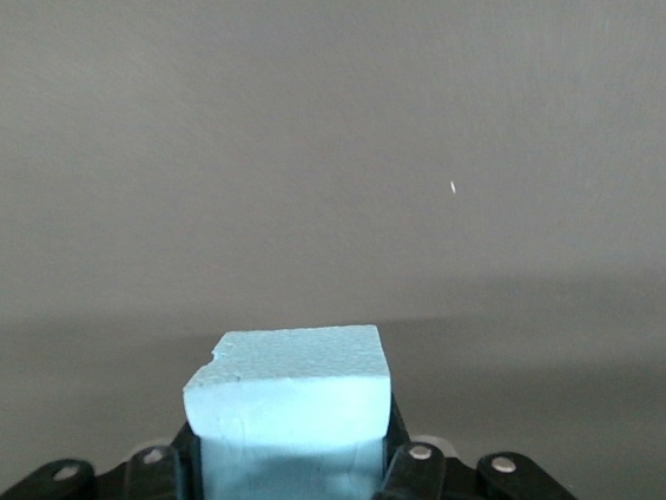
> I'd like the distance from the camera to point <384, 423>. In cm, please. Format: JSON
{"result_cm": 12}
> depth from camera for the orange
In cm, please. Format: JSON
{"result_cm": null}
